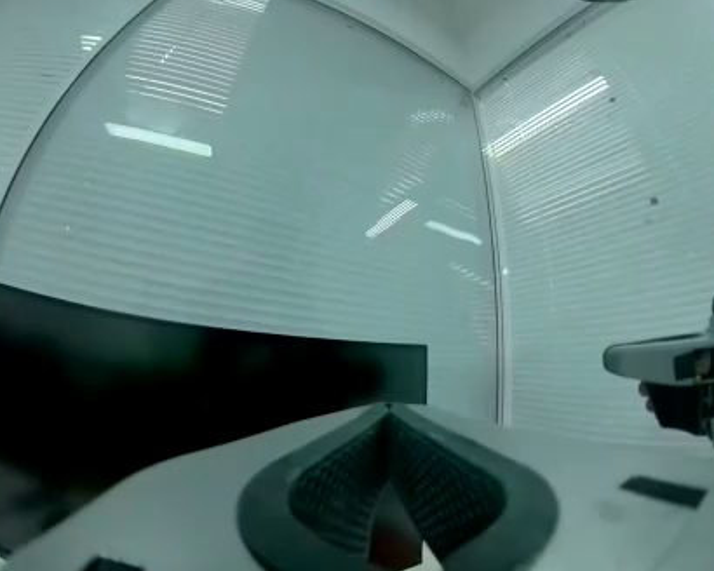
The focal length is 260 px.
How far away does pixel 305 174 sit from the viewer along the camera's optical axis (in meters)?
0.53

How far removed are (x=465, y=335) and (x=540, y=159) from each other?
1.913 ft

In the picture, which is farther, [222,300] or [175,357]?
[222,300]

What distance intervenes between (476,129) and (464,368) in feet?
2.97

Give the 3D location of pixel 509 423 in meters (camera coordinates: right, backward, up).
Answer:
(0.410, -0.608, -0.385)

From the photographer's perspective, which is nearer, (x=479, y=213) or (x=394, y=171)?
(x=394, y=171)

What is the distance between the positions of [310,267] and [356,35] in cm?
87.5

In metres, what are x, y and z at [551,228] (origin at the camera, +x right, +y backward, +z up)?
(0.525, -0.599, 0.153)

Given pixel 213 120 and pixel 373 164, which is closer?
pixel 213 120

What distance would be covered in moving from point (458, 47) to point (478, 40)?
0.13m

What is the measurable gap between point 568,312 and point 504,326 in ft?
0.62

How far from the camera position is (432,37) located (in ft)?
3.13

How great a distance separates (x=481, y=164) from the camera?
2.760 feet

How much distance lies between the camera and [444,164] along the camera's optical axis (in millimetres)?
740

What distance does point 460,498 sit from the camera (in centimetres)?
6.1

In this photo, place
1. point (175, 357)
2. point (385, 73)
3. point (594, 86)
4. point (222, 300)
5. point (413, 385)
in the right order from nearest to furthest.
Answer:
1. point (175, 357)
2. point (413, 385)
3. point (222, 300)
4. point (594, 86)
5. point (385, 73)

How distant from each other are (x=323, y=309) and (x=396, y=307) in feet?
0.54

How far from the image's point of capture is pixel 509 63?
2.521 ft

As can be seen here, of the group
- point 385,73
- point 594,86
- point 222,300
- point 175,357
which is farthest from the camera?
point 385,73

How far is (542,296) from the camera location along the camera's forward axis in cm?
60.0

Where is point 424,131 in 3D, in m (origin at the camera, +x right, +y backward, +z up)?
(0.203, -0.733, 0.483)

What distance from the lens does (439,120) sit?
79.0 cm

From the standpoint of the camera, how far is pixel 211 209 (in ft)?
1.41
